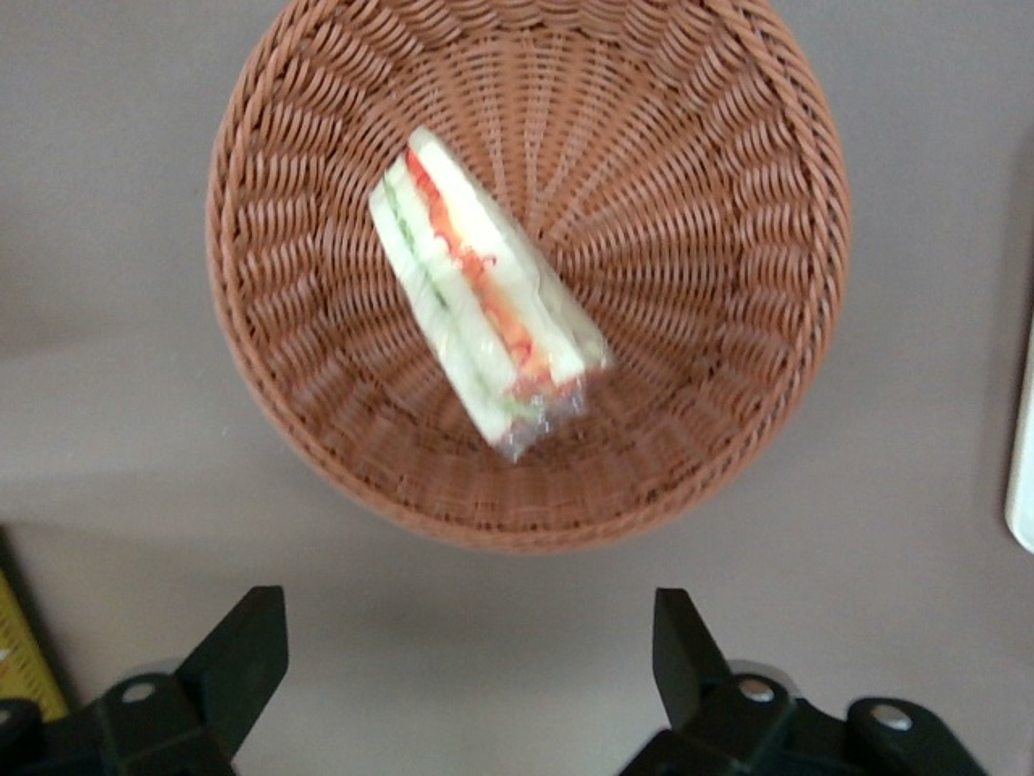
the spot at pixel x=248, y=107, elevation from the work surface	2.2 in
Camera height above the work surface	13.4 in
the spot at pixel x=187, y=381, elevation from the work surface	0.0 in
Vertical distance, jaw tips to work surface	8.1 in
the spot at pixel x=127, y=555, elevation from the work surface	0.0 in
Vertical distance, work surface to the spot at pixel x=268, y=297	1.5 in
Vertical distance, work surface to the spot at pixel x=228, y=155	2.0 in
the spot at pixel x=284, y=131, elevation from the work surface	1.5 in
